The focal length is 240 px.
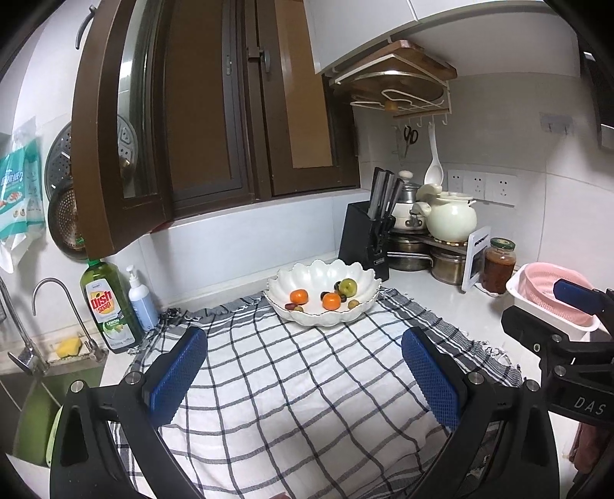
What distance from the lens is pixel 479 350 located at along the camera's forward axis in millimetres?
344

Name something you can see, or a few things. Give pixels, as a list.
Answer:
- scalloped white bowl (360, 299)

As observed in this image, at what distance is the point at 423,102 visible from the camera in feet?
1.61

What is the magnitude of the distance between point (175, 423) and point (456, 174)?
981 mm

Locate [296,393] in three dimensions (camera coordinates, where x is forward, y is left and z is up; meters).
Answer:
(0.346, 0.014, -0.218)

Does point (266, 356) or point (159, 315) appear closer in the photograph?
point (266, 356)

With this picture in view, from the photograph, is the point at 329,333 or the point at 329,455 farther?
the point at 329,333

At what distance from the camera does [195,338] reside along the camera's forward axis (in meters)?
0.10

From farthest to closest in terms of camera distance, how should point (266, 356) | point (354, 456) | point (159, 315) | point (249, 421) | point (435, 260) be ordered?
1. point (435, 260)
2. point (159, 315)
3. point (266, 356)
4. point (249, 421)
5. point (354, 456)

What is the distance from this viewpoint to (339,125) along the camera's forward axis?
756 mm

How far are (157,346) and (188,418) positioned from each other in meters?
0.24

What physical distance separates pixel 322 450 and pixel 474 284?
621mm

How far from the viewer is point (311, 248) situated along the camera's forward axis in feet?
2.50

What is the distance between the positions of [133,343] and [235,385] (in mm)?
318

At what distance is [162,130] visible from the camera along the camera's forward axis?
0.56 metres

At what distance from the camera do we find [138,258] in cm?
51.1

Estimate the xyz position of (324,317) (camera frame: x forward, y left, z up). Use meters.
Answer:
(0.454, -0.040, -0.110)

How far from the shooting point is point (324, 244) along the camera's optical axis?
0.78 metres
